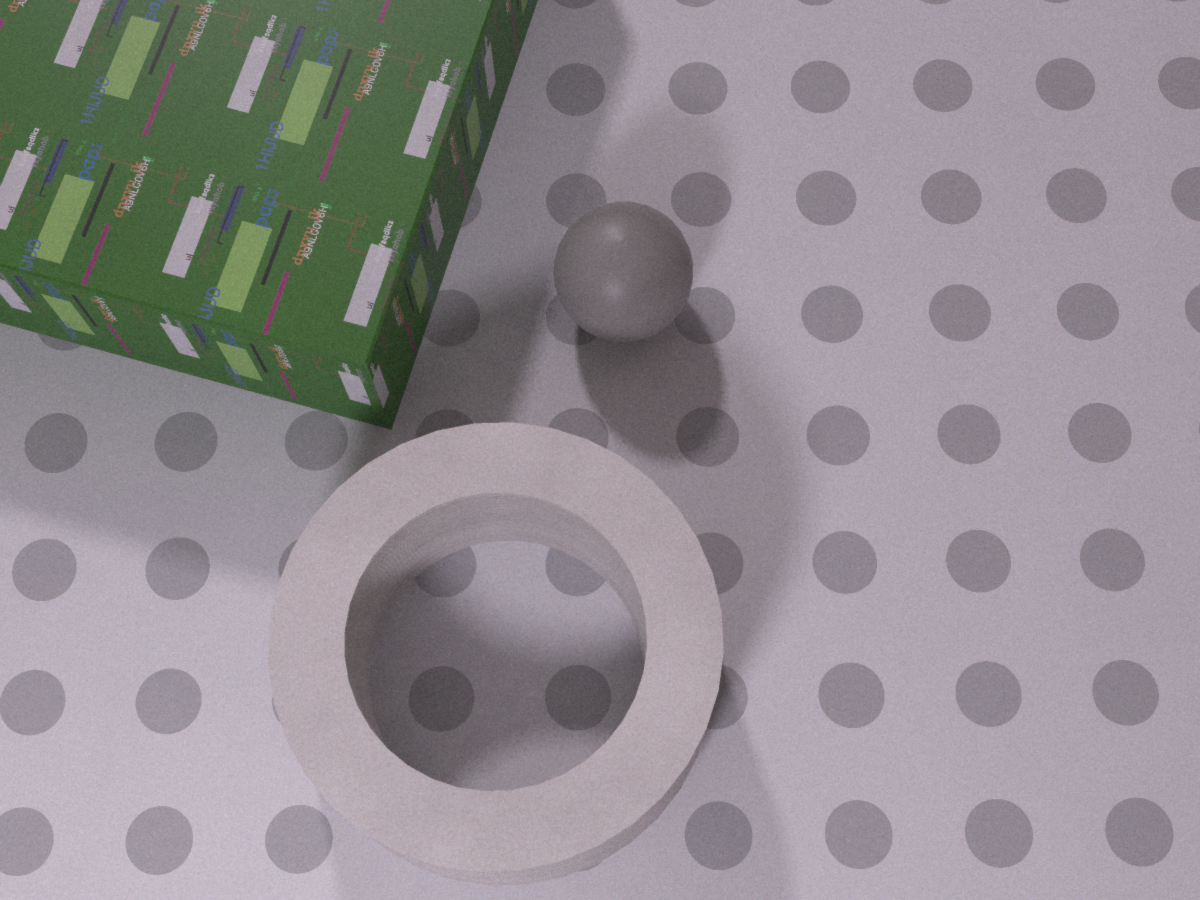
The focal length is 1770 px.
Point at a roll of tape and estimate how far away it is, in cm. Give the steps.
Position in the image: (438, 520)
Edges: (421, 868), (566, 433)
Size in the image = sqrt((566 - 421)^2 + (868 - 433)^2) = 459 px
Actual size: about 11.5 cm
Distance = focal length * actual size / size in the image = 1770 * 11.5 / 459 = 44.3 cm
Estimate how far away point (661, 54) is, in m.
0.549
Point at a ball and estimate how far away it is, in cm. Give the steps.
Position in the image: (623, 271)
Edges: (623, 202), (623, 341)
Size in the image = 341 - 202 = 139 px
Actual size: about 3.9 cm
Distance = focal length * actual size / size in the image = 1770 * 3.9 / 139 = 49.7 cm
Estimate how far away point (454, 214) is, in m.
0.517
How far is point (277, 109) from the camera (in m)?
0.484
